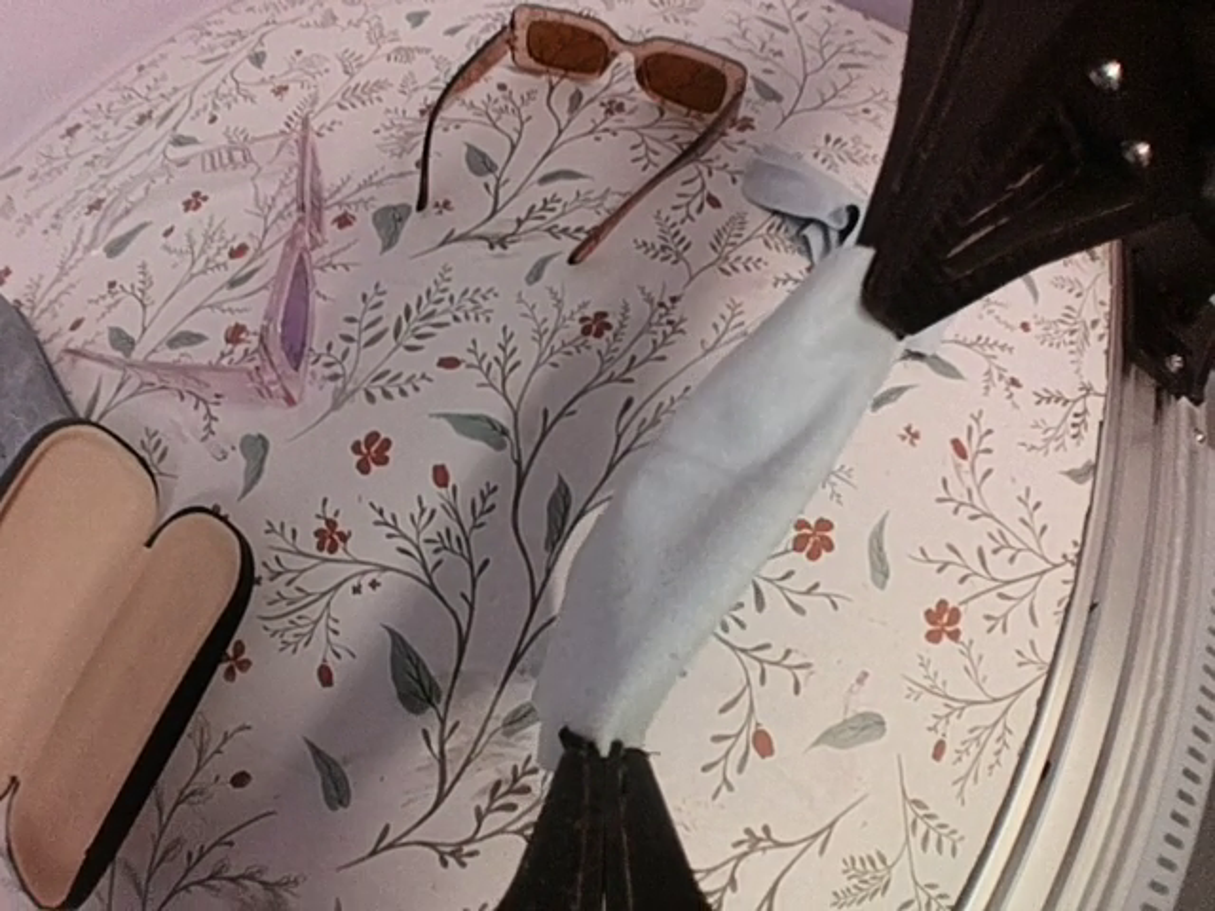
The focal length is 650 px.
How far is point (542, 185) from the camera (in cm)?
30.4
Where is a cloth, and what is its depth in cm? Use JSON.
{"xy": [707, 503], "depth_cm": 11.2}
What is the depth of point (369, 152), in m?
0.310
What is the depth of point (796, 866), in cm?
17.8
